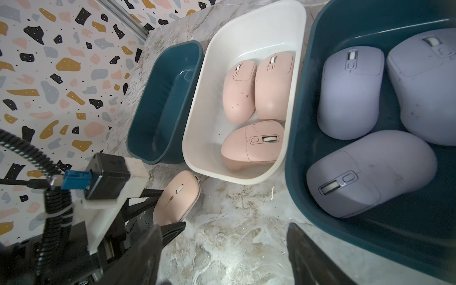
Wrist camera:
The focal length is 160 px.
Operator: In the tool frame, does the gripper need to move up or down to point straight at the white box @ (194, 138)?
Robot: down
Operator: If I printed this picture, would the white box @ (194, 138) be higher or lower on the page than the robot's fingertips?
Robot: higher
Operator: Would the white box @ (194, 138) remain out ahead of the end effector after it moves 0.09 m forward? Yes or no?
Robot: yes
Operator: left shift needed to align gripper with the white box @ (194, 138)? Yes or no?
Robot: yes
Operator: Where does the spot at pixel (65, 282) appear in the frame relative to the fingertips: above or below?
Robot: below
